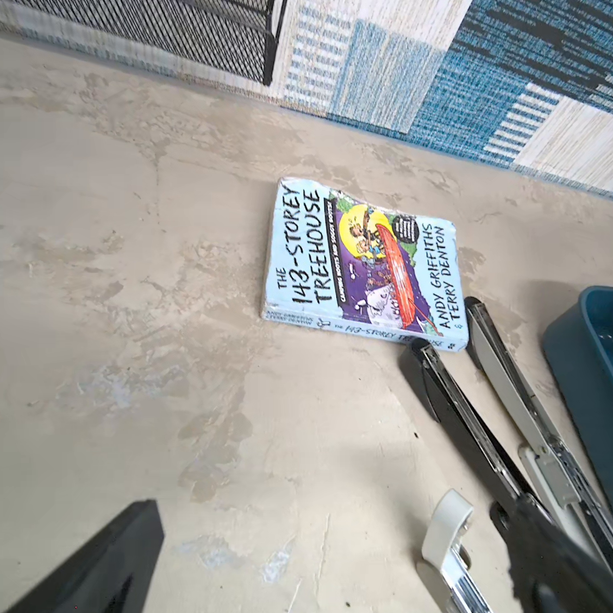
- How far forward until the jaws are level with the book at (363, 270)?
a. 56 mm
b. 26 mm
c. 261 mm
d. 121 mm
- c. 261 mm
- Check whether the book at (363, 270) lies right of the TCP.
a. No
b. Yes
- b. Yes
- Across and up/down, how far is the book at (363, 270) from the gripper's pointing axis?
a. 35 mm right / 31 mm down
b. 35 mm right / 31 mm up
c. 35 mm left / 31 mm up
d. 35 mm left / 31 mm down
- a. 35 mm right / 31 mm down
